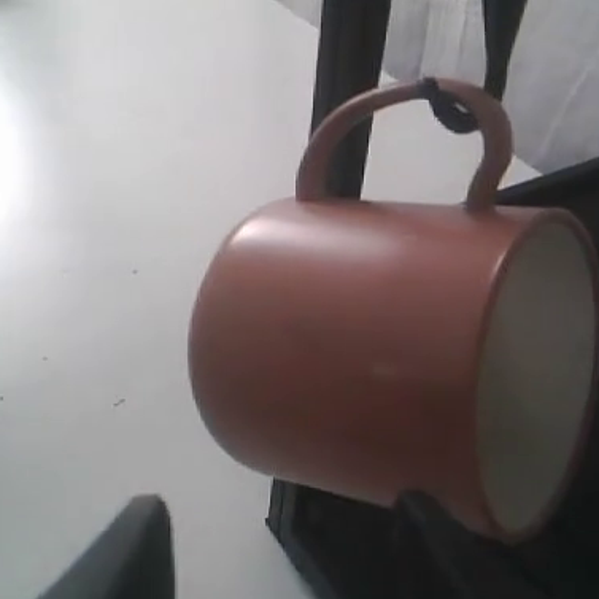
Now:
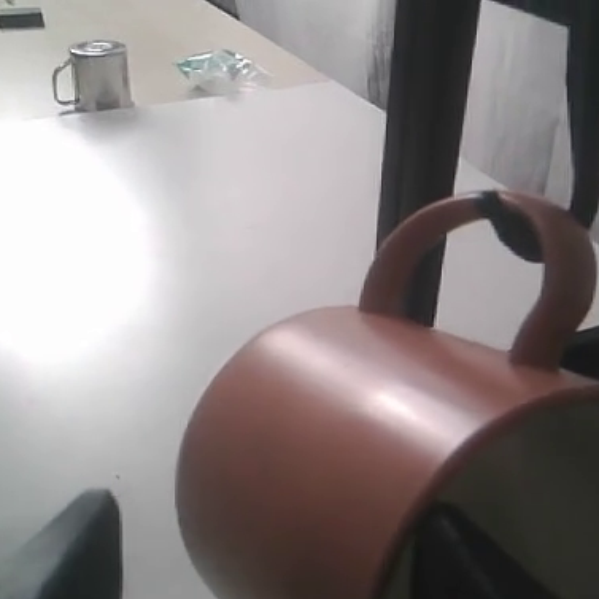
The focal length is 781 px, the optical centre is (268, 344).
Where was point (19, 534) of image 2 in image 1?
out of view
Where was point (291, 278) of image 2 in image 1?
[190, 164]
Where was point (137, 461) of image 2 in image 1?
[64, 343]
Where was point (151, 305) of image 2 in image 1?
[54, 194]
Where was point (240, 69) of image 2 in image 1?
out of view
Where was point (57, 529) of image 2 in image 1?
on the gripper
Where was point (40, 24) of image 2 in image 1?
out of view
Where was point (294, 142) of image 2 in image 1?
[177, 23]
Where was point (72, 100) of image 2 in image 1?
out of view
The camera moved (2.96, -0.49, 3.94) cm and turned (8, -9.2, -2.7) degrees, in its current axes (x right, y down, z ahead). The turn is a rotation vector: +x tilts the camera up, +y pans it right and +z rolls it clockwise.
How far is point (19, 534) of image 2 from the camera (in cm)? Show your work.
Same point in image 1: out of view, so can't triangulate
Depth by eye ≈ 43.8 cm
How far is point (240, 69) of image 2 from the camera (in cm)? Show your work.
Same point in image 1: out of view, so can't triangulate
Depth by eye ≈ 109.5 cm
